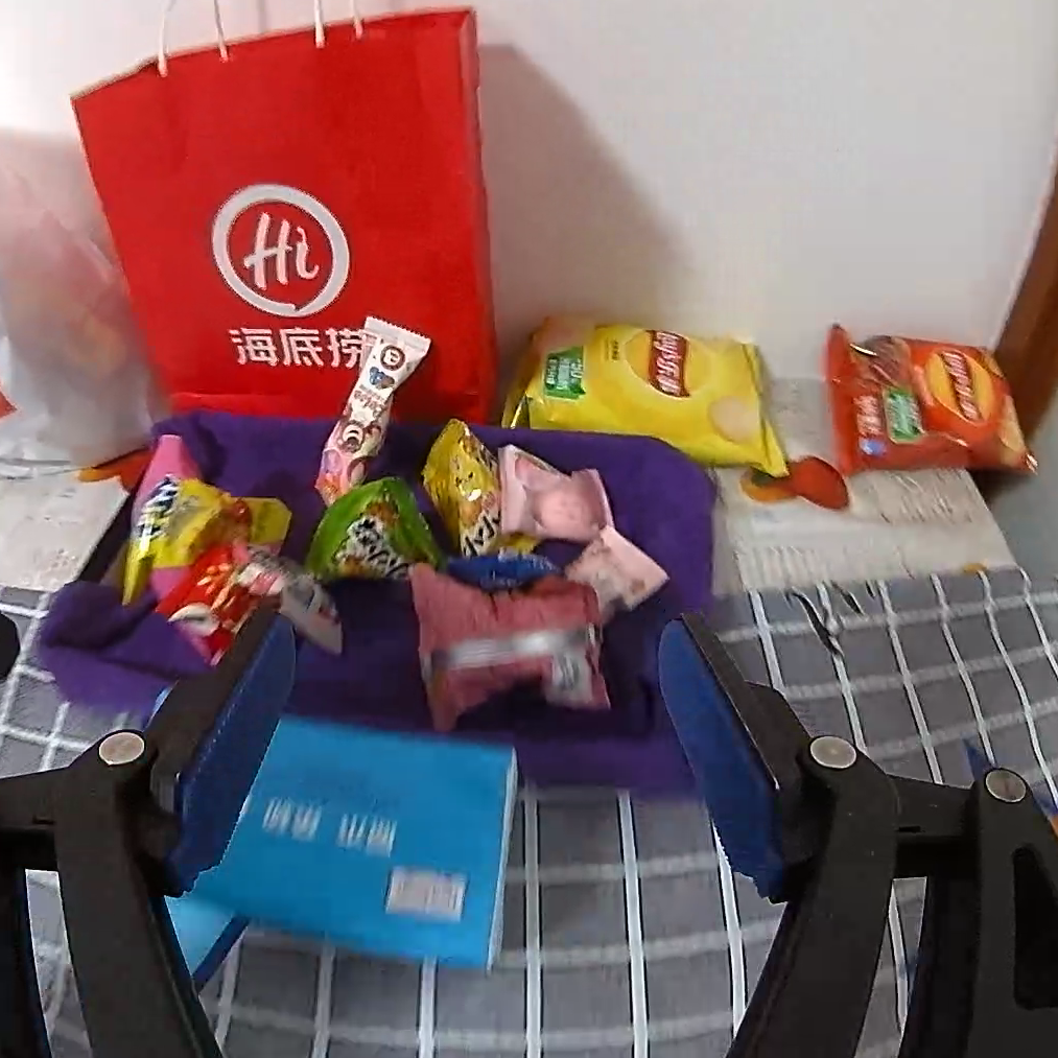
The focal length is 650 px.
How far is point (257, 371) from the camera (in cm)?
39.7
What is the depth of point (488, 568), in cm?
30.0
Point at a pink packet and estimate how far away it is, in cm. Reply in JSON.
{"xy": [548, 504], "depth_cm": 35.6}
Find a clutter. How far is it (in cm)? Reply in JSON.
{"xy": [583, 378], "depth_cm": 41.2}
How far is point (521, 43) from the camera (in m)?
0.337
